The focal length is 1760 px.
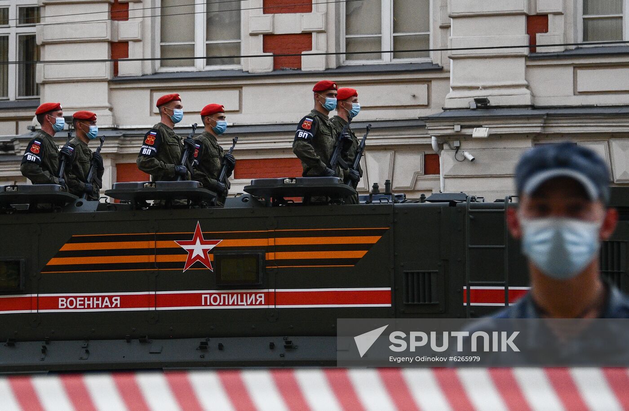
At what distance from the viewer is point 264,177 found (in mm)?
32344

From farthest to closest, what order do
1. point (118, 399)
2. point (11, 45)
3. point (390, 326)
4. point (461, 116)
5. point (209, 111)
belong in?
point (11, 45) > point (461, 116) > point (209, 111) > point (390, 326) > point (118, 399)

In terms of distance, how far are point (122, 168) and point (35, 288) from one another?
15.3 metres

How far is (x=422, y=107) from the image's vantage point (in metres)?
30.9

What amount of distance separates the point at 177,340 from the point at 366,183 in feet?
46.3

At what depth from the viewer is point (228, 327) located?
17.0 metres

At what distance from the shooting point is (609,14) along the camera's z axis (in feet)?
99.5

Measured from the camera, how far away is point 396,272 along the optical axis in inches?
663

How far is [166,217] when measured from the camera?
17.1 metres

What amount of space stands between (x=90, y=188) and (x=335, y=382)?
1275 cm

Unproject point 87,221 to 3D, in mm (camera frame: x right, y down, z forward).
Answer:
(-2233, 152, 17266)

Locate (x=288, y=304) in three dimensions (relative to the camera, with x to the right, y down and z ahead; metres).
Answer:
(-0.25, 0.95, 16.89)

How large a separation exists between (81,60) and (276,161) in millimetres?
4084

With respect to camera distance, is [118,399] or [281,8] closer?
[118,399]

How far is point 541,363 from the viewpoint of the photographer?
18.4 feet

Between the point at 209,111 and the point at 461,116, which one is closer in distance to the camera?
the point at 209,111

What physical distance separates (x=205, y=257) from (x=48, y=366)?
185cm

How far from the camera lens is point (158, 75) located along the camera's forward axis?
106 ft

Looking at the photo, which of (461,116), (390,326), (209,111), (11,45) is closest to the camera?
(390,326)

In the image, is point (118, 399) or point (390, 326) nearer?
point (118, 399)

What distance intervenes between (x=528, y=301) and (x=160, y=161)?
500 inches

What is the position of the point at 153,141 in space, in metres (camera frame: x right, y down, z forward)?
(-1.65, -0.65, 17.97)

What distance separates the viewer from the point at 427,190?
30.8 m
